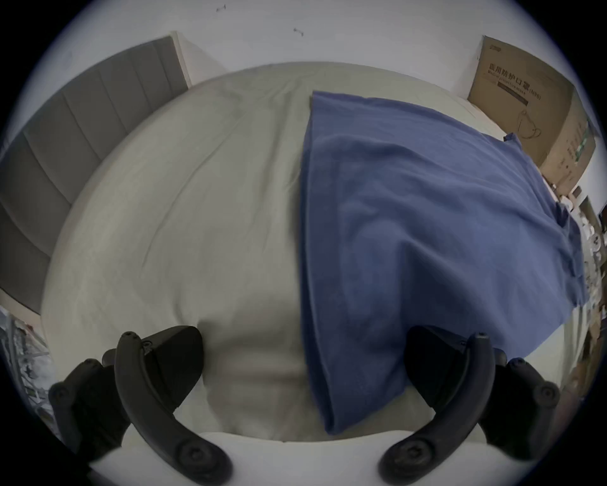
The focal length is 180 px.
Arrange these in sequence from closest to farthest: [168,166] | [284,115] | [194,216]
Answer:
[194,216], [168,166], [284,115]

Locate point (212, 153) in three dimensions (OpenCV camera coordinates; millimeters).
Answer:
(-83, -82, 137)

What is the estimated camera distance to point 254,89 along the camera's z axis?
23.8 cm

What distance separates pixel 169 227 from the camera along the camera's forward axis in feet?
0.357

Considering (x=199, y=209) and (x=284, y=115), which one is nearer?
(x=199, y=209)

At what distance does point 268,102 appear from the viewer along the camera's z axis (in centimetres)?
19.1

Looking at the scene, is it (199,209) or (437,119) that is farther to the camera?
(437,119)

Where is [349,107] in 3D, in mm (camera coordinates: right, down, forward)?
(58, -174, 181)

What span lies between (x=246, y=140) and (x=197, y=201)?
0.074m

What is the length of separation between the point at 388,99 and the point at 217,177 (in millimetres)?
261

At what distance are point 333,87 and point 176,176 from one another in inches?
10.65

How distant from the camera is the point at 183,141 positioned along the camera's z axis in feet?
0.535

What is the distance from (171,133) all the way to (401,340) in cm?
37.2

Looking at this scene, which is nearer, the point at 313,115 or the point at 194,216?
the point at 194,216

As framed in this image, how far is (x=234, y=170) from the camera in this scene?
0.407ft

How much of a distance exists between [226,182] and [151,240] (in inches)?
2.89

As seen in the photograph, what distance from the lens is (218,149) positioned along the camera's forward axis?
0.139 meters

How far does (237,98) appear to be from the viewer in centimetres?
21.9

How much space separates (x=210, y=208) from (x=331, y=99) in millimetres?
205

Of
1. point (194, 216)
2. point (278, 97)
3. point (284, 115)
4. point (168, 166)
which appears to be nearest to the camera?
point (194, 216)

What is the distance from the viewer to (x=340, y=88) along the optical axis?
21.6 cm

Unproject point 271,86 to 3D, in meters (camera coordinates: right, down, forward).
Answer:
(-0.058, -0.283, 0.239)

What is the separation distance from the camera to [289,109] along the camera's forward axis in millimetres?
170
